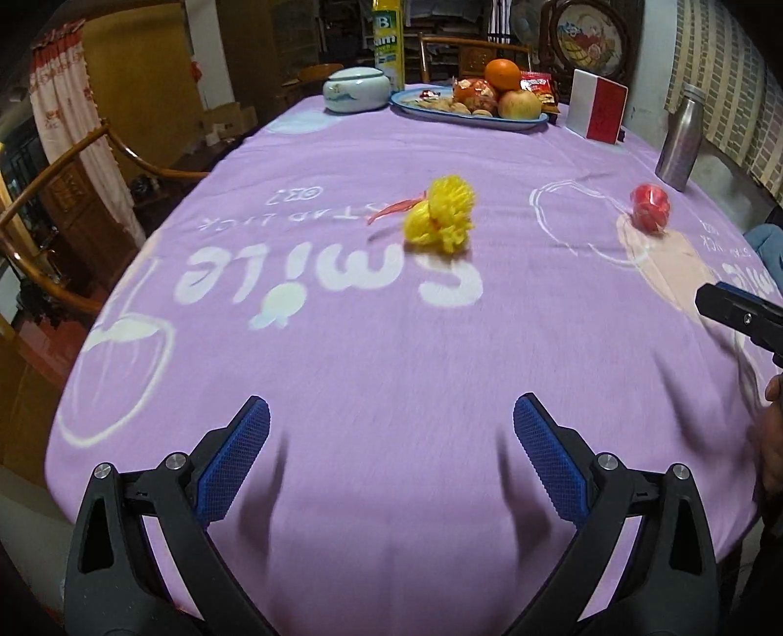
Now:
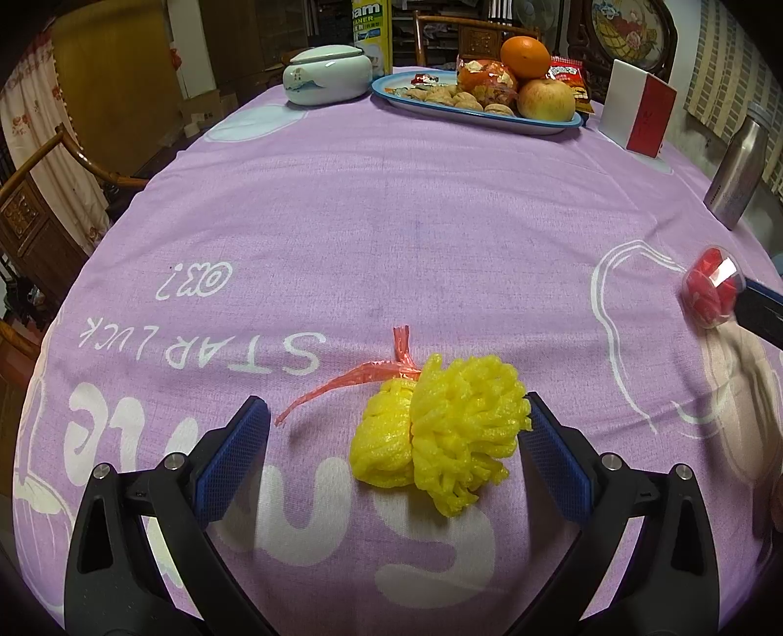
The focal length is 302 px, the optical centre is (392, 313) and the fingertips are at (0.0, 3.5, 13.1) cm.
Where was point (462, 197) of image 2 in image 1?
[457, 159]
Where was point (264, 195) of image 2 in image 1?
[334, 159]
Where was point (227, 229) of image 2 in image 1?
[313, 173]
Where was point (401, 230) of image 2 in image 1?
[422, 172]
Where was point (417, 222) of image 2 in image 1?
[431, 170]
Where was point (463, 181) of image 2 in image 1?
[455, 153]
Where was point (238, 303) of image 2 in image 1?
[331, 199]
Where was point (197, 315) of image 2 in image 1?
[305, 205]
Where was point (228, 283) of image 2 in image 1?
[321, 194]
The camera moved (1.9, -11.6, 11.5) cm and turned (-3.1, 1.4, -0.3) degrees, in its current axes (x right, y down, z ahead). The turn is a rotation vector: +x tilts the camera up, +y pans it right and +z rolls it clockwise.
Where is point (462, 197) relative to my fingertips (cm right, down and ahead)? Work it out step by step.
In image 1: (457, 159)
Lens distortion: too large to triangulate
Depth ≈ 19.0 cm
Right of the camera ≈ 4.8 cm
Down from the camera ≈ -7.9 cm
From the fingertips = (right, down, depth) - fingertips = (4.8, -7.9, 19.0) - (0.0, 3.5, 13.1) = (4.8, -11.4, 5.9) cm
Between the fingers? no
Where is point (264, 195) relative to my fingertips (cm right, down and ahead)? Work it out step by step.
In image 1: (334, 159)
Lens distortion: too large to triangulate
Depth ≈ 20.0 cm
Right of the camera ≈ -9.5 cm
Down from the camera ≈ -8.9 cm
From the fingertips = (right, down, depth) - fingertips = (-9.5, -8.9, 20.0) - (0.0, 3.5, 13.1) = (-9.5, -12.4, 6.9) cm
Between the fingers? no
